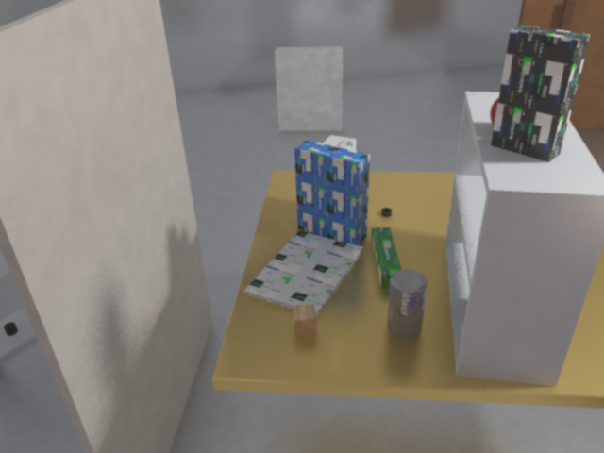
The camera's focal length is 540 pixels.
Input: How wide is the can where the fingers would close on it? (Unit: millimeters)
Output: 62
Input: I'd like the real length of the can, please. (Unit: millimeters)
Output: 132
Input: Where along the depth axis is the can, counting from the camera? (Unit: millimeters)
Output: 953
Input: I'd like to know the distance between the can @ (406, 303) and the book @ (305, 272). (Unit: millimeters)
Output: 284
